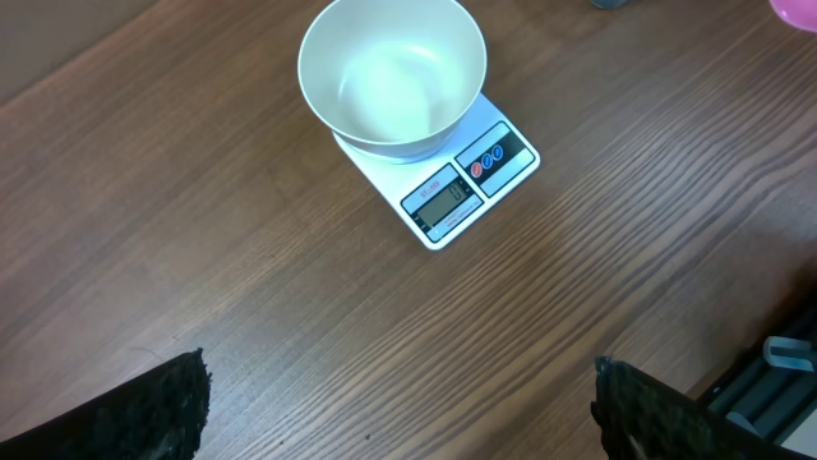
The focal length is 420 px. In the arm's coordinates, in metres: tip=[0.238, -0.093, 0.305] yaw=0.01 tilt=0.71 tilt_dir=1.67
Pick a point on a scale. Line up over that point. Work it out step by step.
Scale: at (443, 189)
Going straight down, the gripper lands at: (432, 346)
Gap right in the picture ≈ 0.012 m
Gap up in the picture ≈ 0.153 m
Picture right, in the arm's axes = (cos(yaw), sin(yaw)) = (cos(0.01), sin(0.01)) = (1.000, 0.010)
Picture up, in the arm's axes = (-sin(yaw), cos(yaw)) = (-0.010, 1.000)
Move = gap right * picture right + gap up * picture up = 0.012 * (1.000, 0.010) + 0.153 * (-0.010, 1.000) = (0.010, 0.153) m
Target = tip + move = (0.238, -0.093) + (0.010, 0.153) = (0.248, 0.060) m
Length of the move = sqrt(0.010^2 + 0.153^2) = 0.153 m
Lined up to begin with (within 0.02 m)? 0.153 >= 0.02, so no
